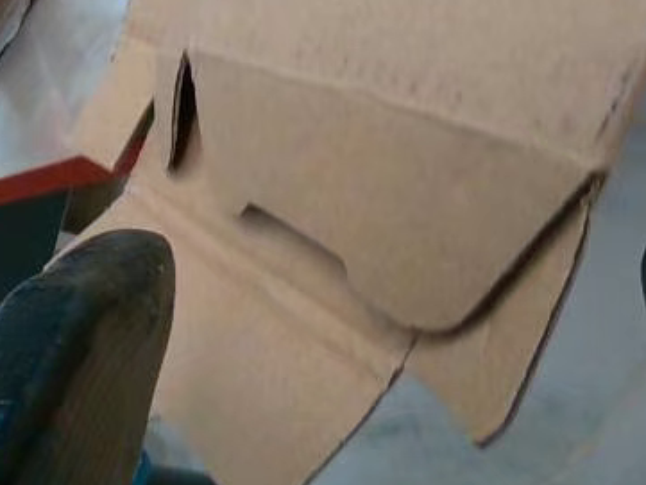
How far is pixel (586, 45) from pixel (233, 430)? (Unit: cm) Digits only. 9.1
Which is the more faraway one, pixel (611, 423) or pixel (42, 333)? pixel (611, 423)
is pixel (586, 45) more distant from the lens than pixel (398, 81)
Write 1 for yes and 0 for no. 0
Is the distance from the camera to pixel (256, 419) greater than the distance to pixel (587, 450)? Write 1 for yes and 0 for no. 0
Pixel (233, 430) — depth? (Unit: cm) Digits only. 13.7
